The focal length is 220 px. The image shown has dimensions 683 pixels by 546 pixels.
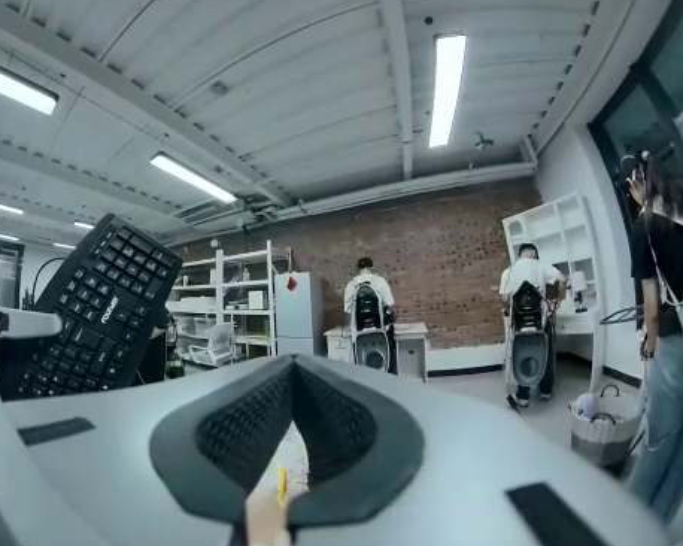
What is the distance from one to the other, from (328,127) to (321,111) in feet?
0.820

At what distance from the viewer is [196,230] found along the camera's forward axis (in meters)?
4.112

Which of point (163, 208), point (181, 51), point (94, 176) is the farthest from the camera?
point (163, 208)

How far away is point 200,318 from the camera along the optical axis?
3.270m

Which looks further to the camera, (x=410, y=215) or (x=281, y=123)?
(x=410, y=215)

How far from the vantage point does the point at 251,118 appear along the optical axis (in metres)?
1.742

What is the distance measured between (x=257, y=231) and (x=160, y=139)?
233.3 centimetres

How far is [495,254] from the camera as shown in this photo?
2.837 metres

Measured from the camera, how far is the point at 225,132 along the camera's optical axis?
1.833 metres

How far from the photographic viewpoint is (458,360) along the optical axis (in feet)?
9.291

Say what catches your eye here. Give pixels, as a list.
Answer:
- keyboard (91, 305)

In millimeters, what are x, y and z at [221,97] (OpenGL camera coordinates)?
(-975, 1497, -1408)

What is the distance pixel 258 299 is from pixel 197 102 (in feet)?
8.111

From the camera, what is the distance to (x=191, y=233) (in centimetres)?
415.9

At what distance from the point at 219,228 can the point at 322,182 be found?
88.65 inches

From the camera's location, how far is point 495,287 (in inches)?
110.62

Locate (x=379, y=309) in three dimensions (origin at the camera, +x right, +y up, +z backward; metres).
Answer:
(0.369, -0.354, -2.214)

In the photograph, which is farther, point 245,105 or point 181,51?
point 245,105
